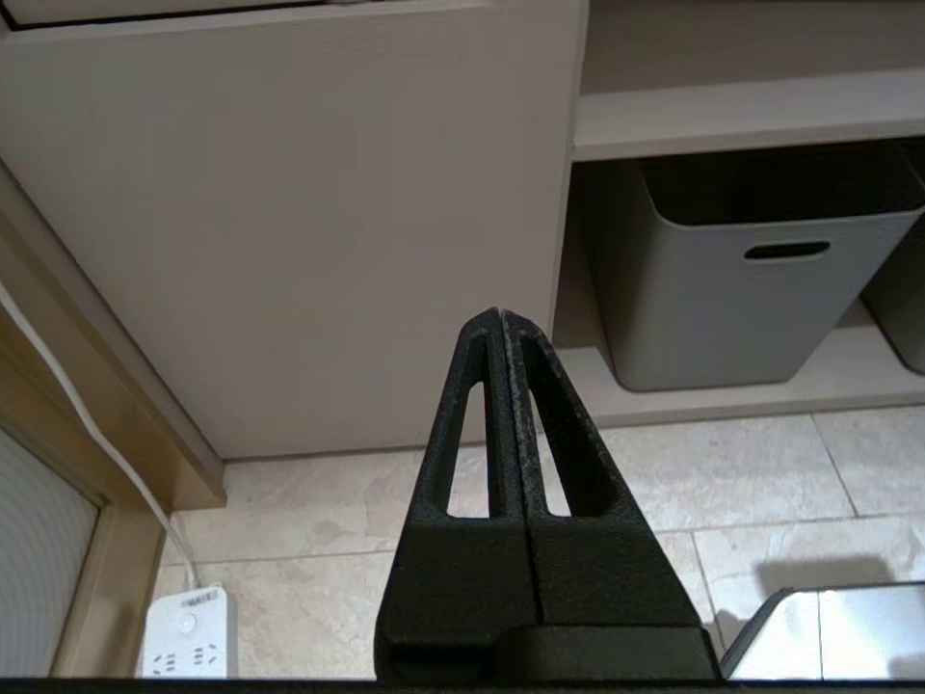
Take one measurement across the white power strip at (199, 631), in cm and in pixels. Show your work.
Real size: about 9.8 cm
Edges: (145, 631), (235, 631)
Size in the image = 235 - 145 = 90 px
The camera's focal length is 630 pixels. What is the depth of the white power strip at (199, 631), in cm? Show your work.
Depth = focal length * real size / size in the image = 630 * 9.8 / 90 = 68.6 cm
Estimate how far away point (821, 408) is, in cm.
82.3
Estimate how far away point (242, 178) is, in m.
0.467
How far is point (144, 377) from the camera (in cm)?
62.8
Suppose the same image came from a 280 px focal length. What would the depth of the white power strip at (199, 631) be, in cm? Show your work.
Depth = focal length * real size / size in the image = 280 * 9.8 / 90 = 30.5 cm
